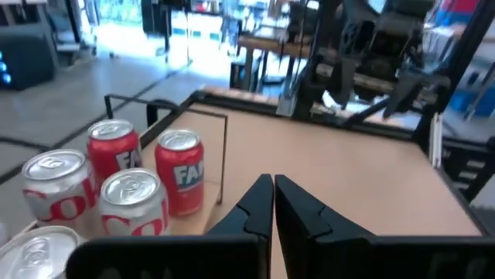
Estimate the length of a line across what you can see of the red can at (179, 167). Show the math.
Real size ~ 12.4 cm
Opposite edges: (179, 130), (179, 215)
Size in pixels = 215 - 130 = 85 px
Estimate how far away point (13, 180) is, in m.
1.566
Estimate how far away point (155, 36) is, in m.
4.187
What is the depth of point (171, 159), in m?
0.320
